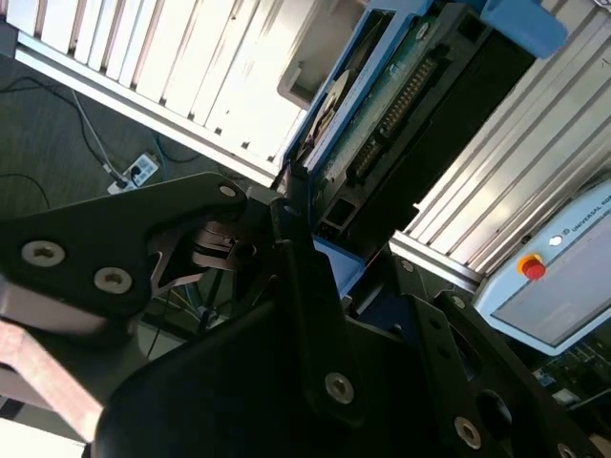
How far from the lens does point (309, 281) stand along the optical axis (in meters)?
0.090

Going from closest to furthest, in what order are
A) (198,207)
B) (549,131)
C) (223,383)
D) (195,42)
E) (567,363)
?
(223,383), (198,207), (195,42), (549,131), (567,363)

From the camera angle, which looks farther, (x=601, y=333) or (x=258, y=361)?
(x=601, y=333)

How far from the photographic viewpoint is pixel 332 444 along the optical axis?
64 mm

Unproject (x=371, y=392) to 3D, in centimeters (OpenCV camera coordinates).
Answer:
(1.4, 3.5, 7.8)

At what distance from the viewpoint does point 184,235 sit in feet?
0.335

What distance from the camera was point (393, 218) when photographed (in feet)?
0.428

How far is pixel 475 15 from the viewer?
0.102 m

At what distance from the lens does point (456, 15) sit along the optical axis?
10.3cm

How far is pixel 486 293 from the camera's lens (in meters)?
0.593

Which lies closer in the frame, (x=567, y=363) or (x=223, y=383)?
(x=223, y=383)

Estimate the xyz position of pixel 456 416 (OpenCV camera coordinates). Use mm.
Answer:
(31, 38, 75)

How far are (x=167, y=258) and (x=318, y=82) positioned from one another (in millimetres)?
413

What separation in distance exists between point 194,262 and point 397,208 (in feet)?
0.225

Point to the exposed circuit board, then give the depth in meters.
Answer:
[391,106], 0.119 meters

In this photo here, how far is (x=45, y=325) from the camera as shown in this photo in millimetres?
66

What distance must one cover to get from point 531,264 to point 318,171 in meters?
0.510

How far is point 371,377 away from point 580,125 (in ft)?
1.861
